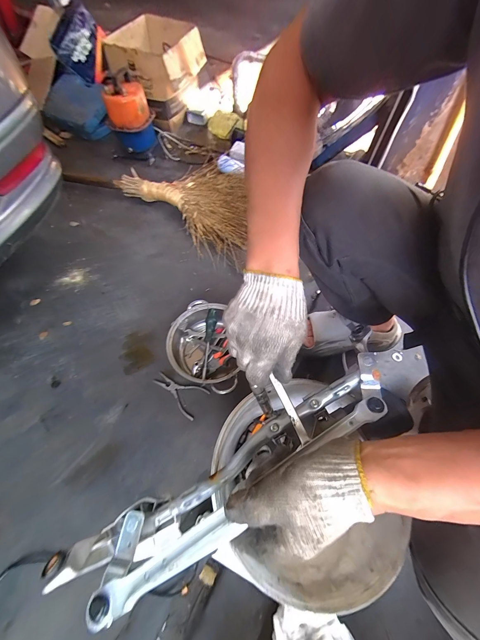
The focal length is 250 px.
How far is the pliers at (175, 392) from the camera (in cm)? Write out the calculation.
Opposite edges: (160, 372), (192, 421)
True size across the line of sight ≈ 15.3 cm
Apparent size = √((192 − 160)² + (421 − 372)²) = 59 px
Depth = focal length × true size ÷ apparent size = 250 × 15.3 ÷ 59 = 64.8 cm
